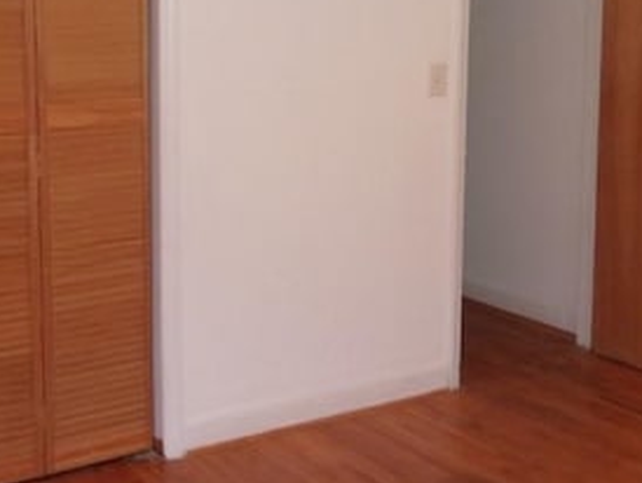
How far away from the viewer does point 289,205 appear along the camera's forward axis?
3.88m

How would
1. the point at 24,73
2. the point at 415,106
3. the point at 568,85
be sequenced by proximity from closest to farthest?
the point at 24,73 < the point at 415,106 < the point at 568,85

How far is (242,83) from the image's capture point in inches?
145

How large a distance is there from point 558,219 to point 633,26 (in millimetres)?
1025

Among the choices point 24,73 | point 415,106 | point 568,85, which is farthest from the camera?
point 568,85

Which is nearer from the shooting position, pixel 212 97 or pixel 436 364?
pixel 212 97

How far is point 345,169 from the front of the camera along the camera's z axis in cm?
397

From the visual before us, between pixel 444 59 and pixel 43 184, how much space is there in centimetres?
147

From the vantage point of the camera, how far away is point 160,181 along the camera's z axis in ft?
11.9

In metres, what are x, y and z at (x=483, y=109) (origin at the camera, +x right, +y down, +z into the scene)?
(0.77, -0.62, 5.36)

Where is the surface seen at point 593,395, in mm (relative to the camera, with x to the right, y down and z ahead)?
(1019, 575, 4273)

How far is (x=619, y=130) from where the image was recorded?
443cm

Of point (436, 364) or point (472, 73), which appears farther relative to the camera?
point (472, 73)

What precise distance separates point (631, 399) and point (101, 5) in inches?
91.8

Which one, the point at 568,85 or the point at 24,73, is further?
the point at 568,85

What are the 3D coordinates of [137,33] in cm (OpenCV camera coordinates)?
(-56, -63, 353)

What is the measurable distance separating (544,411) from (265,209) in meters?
1.25

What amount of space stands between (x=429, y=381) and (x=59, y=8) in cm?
192

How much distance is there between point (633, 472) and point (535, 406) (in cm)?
62

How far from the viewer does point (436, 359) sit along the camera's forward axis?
4338mm

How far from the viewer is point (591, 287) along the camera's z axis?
4725 mm

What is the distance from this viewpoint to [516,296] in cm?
529

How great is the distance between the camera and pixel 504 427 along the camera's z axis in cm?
399
